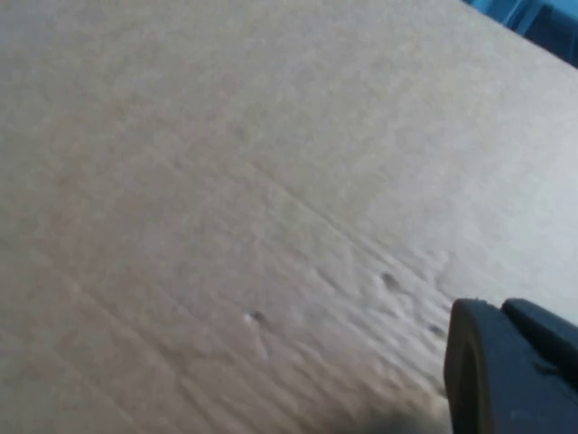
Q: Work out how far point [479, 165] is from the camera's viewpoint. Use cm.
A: 27.2 cm
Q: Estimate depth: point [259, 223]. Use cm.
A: 21.9 cm
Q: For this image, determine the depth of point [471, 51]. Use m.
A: 0.331 m
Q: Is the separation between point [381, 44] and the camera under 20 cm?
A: no
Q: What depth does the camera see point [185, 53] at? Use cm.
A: 27.0 cm
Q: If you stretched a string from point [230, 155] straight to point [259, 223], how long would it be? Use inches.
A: 1.5 in
